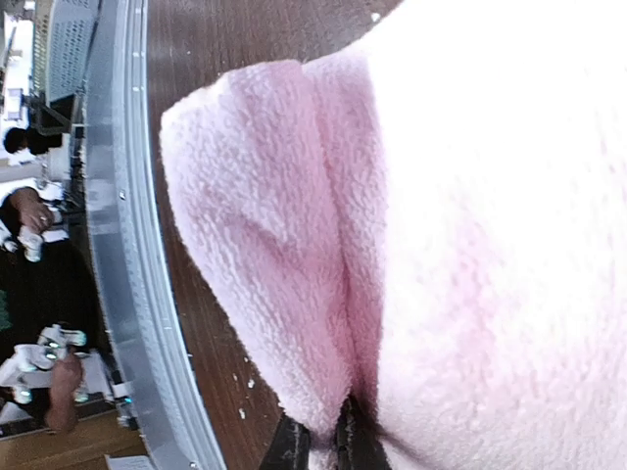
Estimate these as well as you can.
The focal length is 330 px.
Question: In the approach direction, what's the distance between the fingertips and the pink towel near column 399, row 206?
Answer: Approximately 1.0 cm.

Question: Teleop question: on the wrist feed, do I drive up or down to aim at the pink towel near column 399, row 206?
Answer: The gripper should go up.

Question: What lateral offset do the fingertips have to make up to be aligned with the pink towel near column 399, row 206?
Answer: From here, 1.7 cm to the right.

